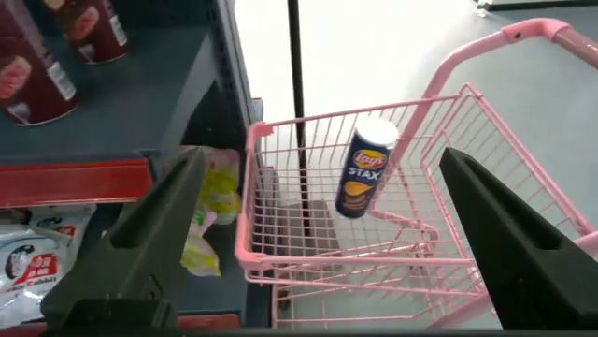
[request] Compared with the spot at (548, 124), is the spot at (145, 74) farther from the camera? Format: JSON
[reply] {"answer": false}
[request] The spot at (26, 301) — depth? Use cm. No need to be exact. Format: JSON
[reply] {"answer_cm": 55}
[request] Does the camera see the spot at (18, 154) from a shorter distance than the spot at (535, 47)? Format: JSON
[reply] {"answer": true}
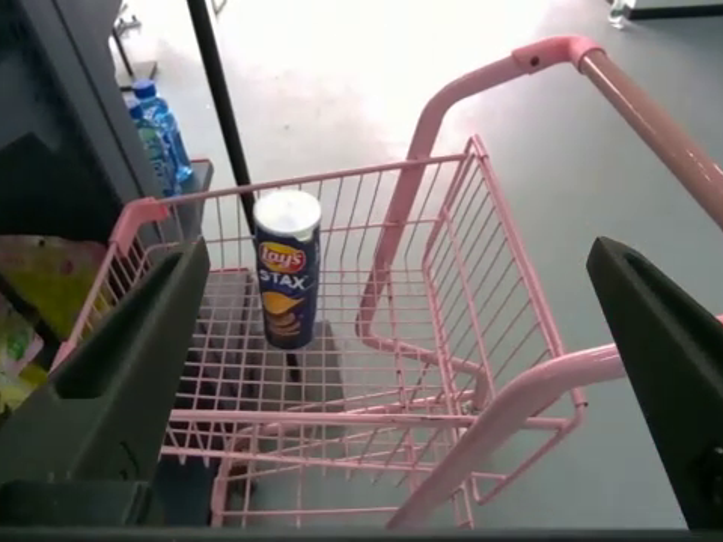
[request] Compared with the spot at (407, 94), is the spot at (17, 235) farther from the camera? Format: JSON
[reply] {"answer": false}
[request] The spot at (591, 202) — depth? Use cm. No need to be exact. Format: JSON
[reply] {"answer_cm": 172}
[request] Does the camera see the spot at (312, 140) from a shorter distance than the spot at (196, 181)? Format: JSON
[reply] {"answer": false}
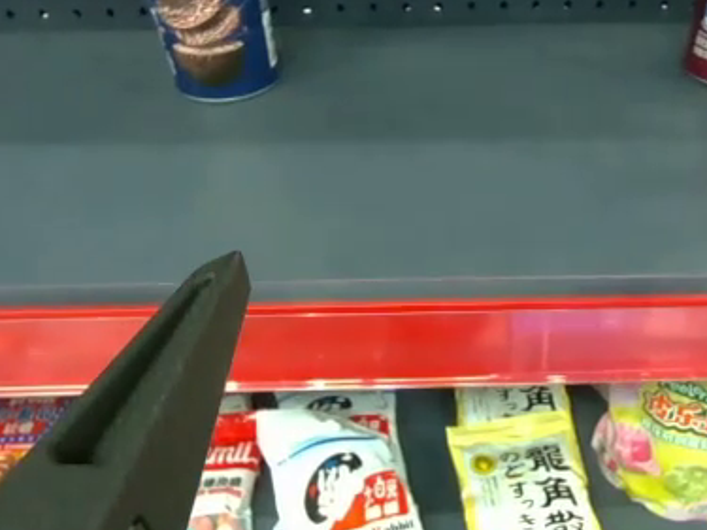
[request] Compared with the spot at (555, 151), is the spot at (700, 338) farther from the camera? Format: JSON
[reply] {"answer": false}
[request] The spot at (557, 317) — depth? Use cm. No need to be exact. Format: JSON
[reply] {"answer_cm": 24}
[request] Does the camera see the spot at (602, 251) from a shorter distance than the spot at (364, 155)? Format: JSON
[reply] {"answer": true}
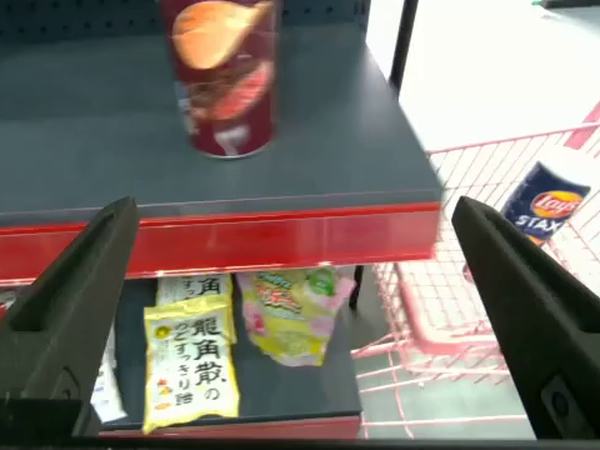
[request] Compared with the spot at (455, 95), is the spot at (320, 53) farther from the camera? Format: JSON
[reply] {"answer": false}
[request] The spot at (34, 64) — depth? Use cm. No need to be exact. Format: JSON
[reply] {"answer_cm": 39}
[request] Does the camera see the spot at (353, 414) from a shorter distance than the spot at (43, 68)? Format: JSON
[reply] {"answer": false}
